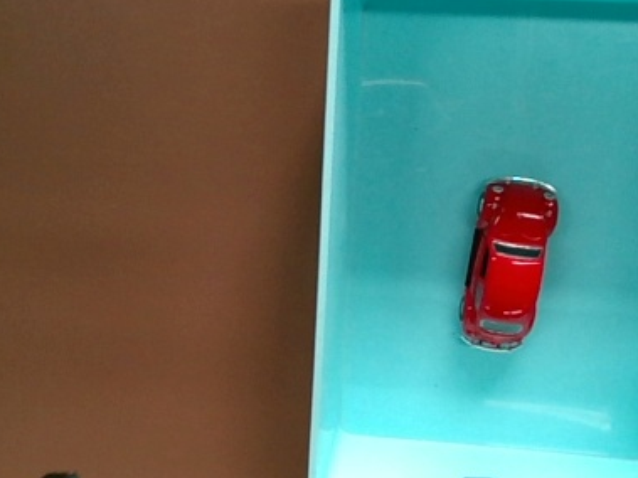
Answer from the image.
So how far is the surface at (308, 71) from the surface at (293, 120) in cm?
3.0 cm
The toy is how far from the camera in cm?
35.5 cm
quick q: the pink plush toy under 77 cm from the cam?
I don't see a pink plush toy.
